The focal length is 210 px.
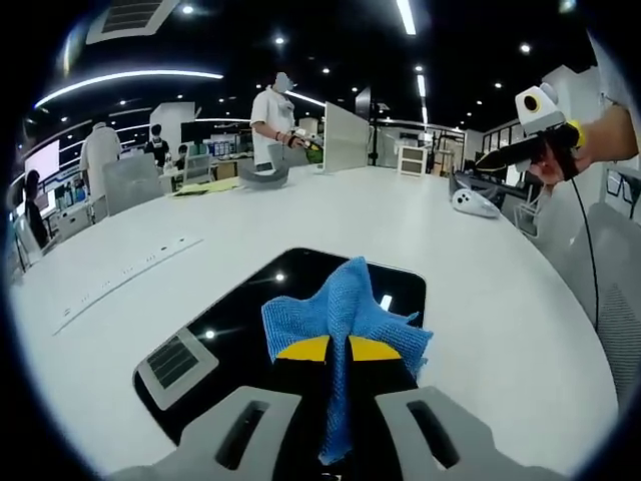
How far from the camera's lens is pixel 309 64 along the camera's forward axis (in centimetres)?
309.7

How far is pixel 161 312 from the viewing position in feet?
0.455

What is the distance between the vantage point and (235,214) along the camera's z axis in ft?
1.266

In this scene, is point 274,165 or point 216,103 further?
point 216,103

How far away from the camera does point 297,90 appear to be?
14.477ft

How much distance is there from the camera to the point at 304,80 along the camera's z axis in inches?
151.74

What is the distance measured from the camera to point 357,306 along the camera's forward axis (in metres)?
0.137

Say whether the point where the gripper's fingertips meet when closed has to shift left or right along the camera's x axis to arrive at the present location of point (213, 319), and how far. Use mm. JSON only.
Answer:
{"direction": "left", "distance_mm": 89}

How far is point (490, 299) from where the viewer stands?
0.557ft

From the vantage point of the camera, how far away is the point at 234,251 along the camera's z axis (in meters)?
0.251

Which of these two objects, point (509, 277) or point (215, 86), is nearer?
point (509, 277)

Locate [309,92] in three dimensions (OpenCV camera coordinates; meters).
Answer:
(-0.583, -4.071, 4.551)

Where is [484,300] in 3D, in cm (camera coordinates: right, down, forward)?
(15.5, 5.6, 16.9)

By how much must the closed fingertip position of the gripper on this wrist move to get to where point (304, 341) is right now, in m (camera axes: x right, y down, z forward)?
(-0.011, -0.001, -0.024)

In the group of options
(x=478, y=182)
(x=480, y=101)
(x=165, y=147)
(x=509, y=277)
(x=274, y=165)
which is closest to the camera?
(x=509, y=277)

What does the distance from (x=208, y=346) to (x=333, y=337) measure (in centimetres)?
8.7

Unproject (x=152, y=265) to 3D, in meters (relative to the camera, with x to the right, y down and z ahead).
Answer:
(-0.238, 0.026, 0.205)

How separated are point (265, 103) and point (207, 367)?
155.2cm

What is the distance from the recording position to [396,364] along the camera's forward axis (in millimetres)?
75

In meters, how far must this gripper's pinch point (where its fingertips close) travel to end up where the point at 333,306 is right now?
0.014

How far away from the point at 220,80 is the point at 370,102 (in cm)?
422.8

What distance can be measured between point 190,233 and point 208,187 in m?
0.463

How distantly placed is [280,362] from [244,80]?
5631 millimetres

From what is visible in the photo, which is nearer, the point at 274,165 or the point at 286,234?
the point at 286,234

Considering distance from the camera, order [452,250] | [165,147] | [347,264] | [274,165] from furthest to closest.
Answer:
1. [165,147]
2. [274,165]
3. [452,250]
4. [347,264]

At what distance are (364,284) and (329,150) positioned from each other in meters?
0.962

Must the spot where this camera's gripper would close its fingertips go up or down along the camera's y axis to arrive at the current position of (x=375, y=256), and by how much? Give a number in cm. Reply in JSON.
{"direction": "up", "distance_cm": 3.8}
